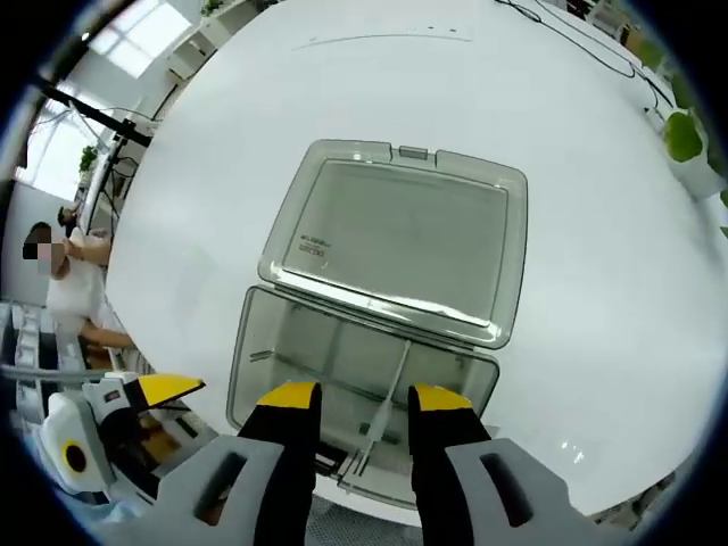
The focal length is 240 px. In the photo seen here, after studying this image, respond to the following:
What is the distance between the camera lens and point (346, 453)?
0.485 feet

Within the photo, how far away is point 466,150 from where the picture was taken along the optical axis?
166 mm

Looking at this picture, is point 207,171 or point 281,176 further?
point 207,171

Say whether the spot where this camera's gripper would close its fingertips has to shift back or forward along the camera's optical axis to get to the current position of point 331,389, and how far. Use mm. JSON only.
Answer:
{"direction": "forward", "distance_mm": 44}

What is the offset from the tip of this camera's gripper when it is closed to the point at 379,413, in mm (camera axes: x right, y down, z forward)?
(6, 37, 30)

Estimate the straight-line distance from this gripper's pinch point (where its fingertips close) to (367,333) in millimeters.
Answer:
48

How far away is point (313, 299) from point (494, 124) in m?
0.213

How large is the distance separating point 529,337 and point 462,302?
6.9cm

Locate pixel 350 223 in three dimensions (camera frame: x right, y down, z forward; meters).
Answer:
(-0.009, -0.036, 0.155)

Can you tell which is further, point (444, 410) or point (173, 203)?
point (173, 203)

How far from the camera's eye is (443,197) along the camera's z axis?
0.468ft

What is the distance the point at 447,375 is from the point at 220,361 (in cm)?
21.3

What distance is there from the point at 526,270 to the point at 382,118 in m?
0.180

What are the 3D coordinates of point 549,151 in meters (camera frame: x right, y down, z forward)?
(0.166, -0.114, 0.146)

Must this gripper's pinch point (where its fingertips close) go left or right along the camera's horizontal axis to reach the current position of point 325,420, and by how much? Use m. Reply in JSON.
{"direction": "left", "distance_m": 0.035}

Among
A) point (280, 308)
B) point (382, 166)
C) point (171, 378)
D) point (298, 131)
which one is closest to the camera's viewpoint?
point (171, 378)

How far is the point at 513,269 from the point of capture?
0.394ft

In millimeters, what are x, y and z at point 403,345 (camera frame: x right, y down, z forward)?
(27, 47, 161)

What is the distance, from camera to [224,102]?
0.903ft

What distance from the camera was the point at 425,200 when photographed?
0.476 ft

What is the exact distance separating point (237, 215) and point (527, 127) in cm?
30.0

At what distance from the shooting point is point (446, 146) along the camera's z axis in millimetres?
171

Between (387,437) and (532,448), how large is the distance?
12.5cm

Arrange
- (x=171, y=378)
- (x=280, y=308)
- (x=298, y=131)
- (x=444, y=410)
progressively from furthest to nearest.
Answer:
1. (x=298, y=131)
2. (x=280, y=308)
3. (x=171, y=378)
4. (x=444, y=410)

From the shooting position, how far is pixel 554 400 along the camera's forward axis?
0.124 meters

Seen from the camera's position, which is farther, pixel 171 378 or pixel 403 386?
pixel 403 386

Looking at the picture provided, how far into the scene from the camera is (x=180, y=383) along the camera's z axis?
0.343ft
